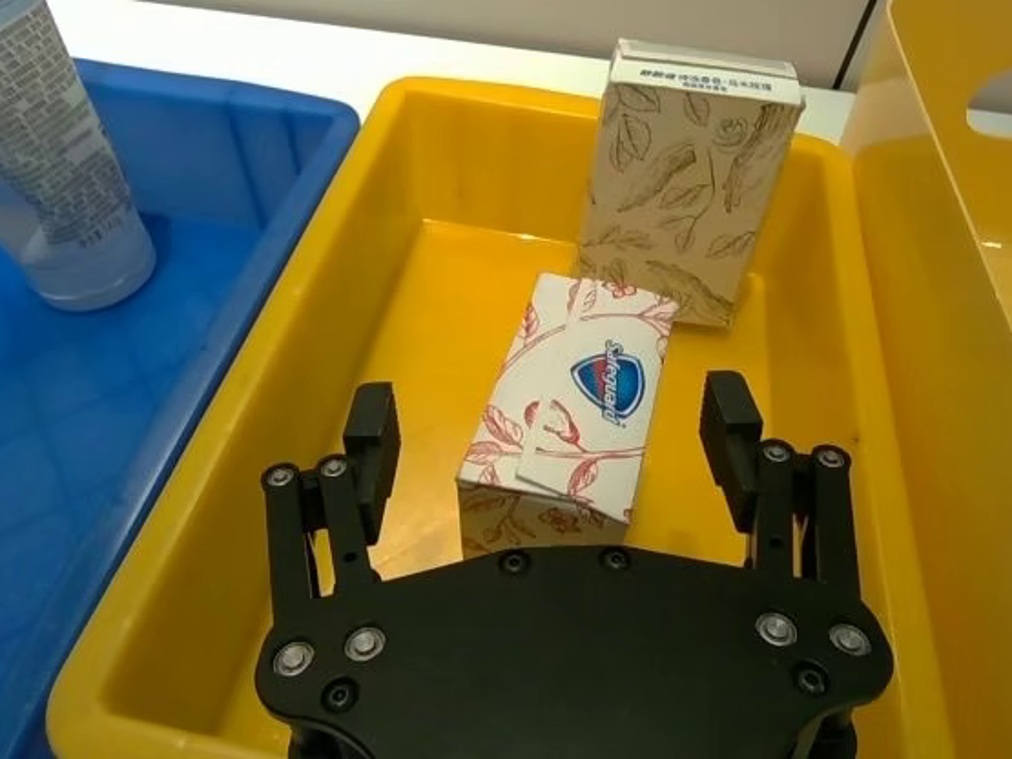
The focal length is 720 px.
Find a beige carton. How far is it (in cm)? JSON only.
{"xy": [688, 183], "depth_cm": 24.8}
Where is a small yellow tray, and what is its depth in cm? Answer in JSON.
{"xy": [347, 303], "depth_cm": 25.0}
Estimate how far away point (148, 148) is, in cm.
29.4
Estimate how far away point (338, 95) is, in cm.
39.9
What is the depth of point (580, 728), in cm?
9.5
